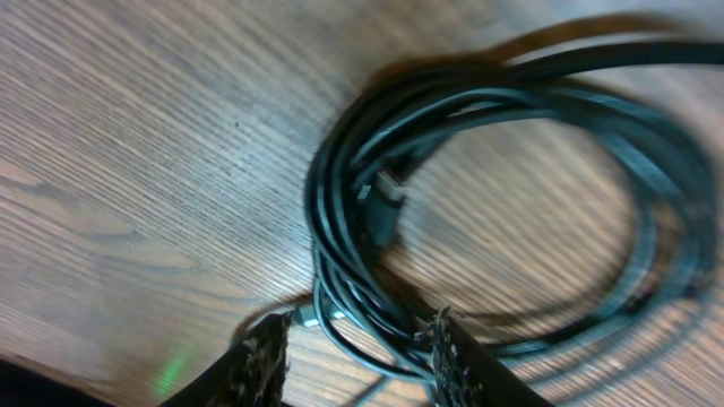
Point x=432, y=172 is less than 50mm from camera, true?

Nope.

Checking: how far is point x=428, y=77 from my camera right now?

100mm.

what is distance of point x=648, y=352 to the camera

153mm.

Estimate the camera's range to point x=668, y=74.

93mm.

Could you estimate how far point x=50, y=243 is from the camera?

175mm.

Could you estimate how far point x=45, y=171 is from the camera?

148mm.

